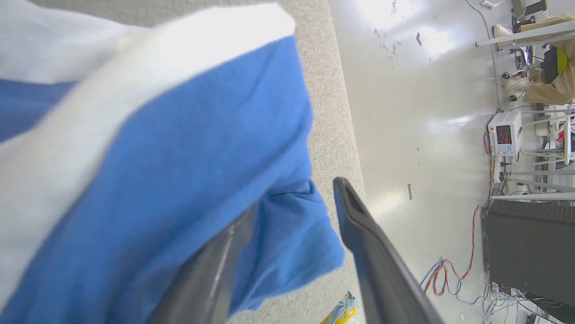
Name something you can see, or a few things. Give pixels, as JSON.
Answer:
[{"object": "garment", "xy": [188, 148]}, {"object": "grey table", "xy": [332, 134]}, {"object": "dark cabinet", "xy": [530, 248]}, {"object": "glossy floor", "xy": [413, 112]}]

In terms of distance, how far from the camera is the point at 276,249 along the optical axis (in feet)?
0.418
